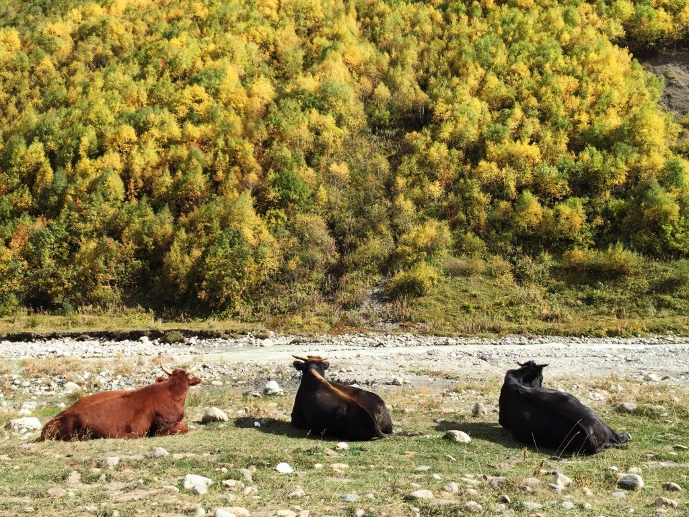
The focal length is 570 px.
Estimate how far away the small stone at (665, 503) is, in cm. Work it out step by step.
Edge pixels: (653, 502), (678, 503)
Actual size ≈ 26.7 cm
Size in pixels = √((678 − 653)² + (503 − 502)²) = 25 px
Distance = focal length × actual size ÷ size in pixels = 570 × 26.7 ÷ 25 = 608.8 cm
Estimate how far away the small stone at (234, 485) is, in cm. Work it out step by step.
Edge pixels: (222, 485), (245, 485)
Actual size ≈ 26.4 cm
Size in pixels = 245 − 222 = 23 px
Distance = focal length × actual size ÷ size in pixels = 570 × 26.4 ÷ 23 = 654.3 cm
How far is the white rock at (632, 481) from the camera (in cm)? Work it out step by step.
Edge pixels: (617, 481), (643, 481)
Actual size ≈ 32.0 cm
Size in pixels = 643 − 617 = 26 px
Distance = focal length × actual size ÷ size in pixels = 570 × 32.0 ÷ 26 = 701.5 cm
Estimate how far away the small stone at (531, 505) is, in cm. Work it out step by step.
Edge pixels: (522, 505), (542, 505)
Actual size ≈ 21.0 cm
Size in pixels = 542 − 522 = 20 px
Distance = focal length × actual size ÷ size in pixels = 570 × 21.0 ÷ 20 = 598.5 cm
